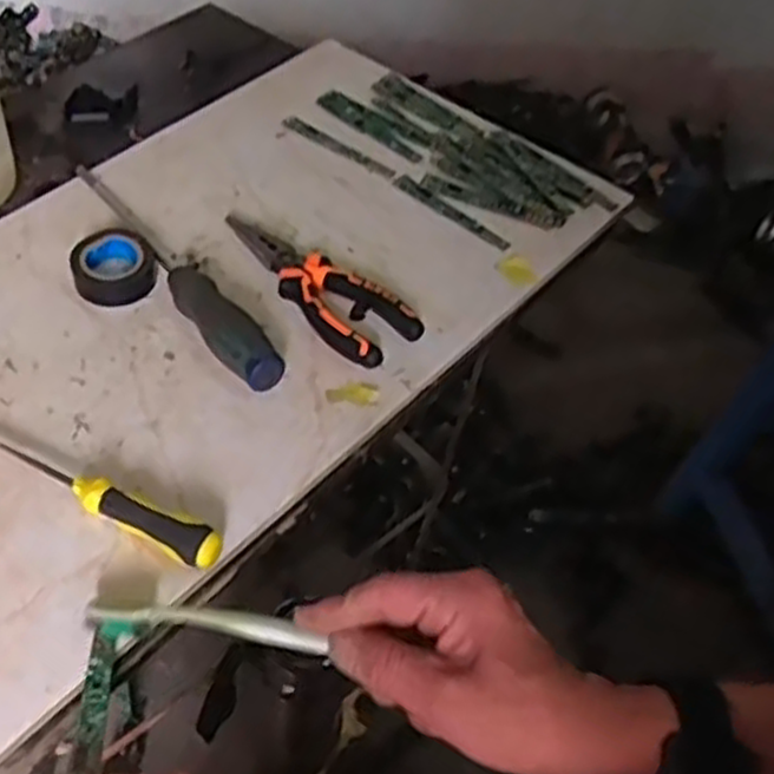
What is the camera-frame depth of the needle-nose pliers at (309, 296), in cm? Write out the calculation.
Edge pixels: (225, 220), (416, 341)
Physical size across the line of sight ≈ 14.6 cm
Apparent size = √((416 - 225)² + (341 - 220)²) = 226 px
Focal length ≈ 900 px
Depth = focal length · physical size / apparent size = 900 · 14.6 / 226 = 58.1 cm
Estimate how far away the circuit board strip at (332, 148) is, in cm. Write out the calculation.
Edge pixels: (284, 119), (396, 176)
Physical size across the line of sight ≈ 9.4 cm
Apparent size = √((396 - 284)² + (176 - 119)²) = 126 px
Depth = focal length · physical size / apparent size = 900 · 9.4 / 126 = 67.1 cm
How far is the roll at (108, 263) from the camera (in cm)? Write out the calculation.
Edge pixels: (70, 267), (157, 267)
Physical size across the line of sight ≈ 5.6 cm
Apparent size = 157 - 70 = 87 px
Depth = focal length · physical size / apparent size = 900 · 5.6 / 87 = 57.9 cm
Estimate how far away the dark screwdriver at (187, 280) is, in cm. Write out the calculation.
Edge pixels: (76, 173), (282, 379)
Physical size across the line of sight ≈ 18.7 cm
Apparent size = √((282 - 76)² + (379 - 173)²) = 291 px
Depth = focal length · physical size / apparent size = 900 · 18.7 / 291 = 57.8 cm
